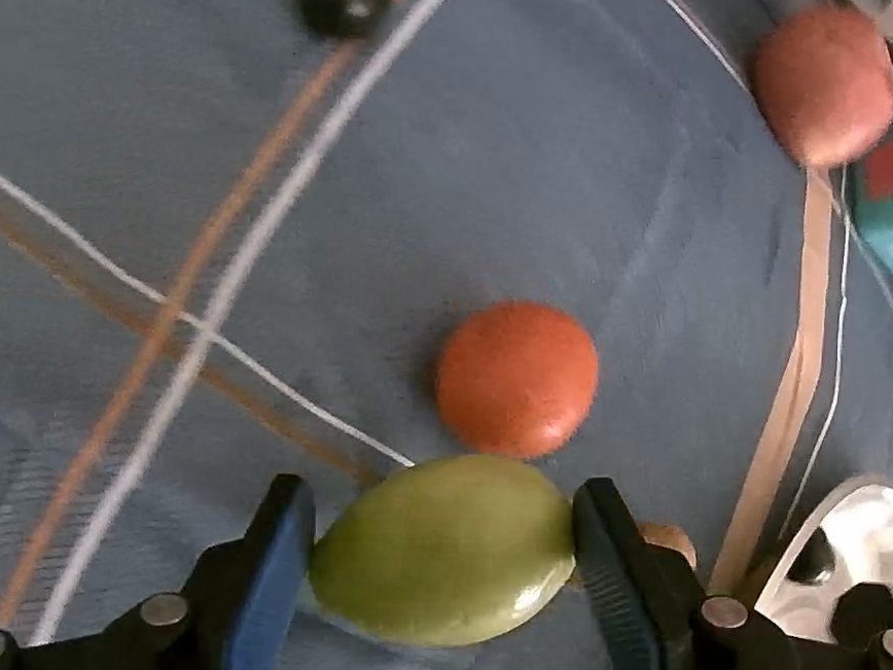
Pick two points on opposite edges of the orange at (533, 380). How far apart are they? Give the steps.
Physical span ≈ 3.9 cm
Edges: (433, 366), (597, 390)
Apparent span = √((597 - 433)² + (390 - 366)²) = 166 px
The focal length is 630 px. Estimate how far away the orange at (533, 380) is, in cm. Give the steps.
Distance from the camera = focal length × physical span / apparent span = 630 × 3.9 / 166 = 14.8 cm
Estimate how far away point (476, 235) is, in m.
0.17
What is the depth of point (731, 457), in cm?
21.3
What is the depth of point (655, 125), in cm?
21.5
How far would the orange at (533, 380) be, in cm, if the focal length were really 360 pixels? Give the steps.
Distance from the camera = focal length × physical span / apparent span = 360 × 3.9 / 166 = 8.5 cm
